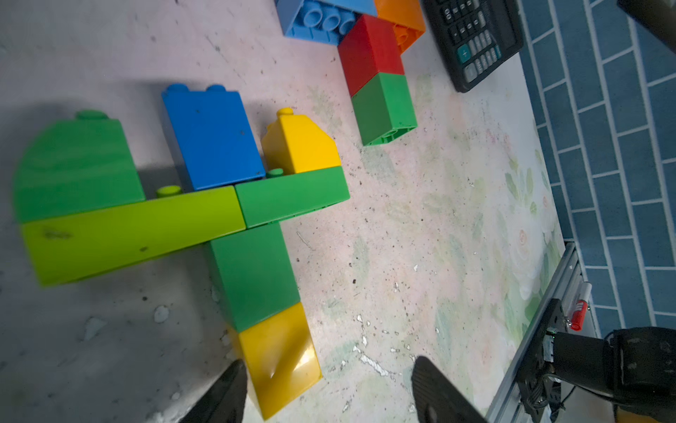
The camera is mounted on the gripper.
Q: depth from camera for the spot at pixel (294, 30)
A: In camera coordinates, the spot at pixel (294, 30) has a depth of 163 mm.
Q: I need the actual distance from the spot at pixel (154, 306) to the spot at pixel (558, 67), not the on-screen one.
A: The distance separating the spot at pixel (154, 306) and the spot at pixel (558, 67) is roughly 714 mm.
Q: Check the photo: how much farther is the spot at pixel (593, 220) than the spot at pixel (217, 241)?
A: Along the depth axis, the spot at pixel (593, 220) lies beyond the spot at pixel (217, 241) by 395 mm.
Q: Could you work out the distance between the spot at pixel (556, 18) and the spot at pixel (294, 30)?
A: The distance separating the spot at pixel (556, 18) and the spot at pixel (294, 30) is roughly 582 mm.
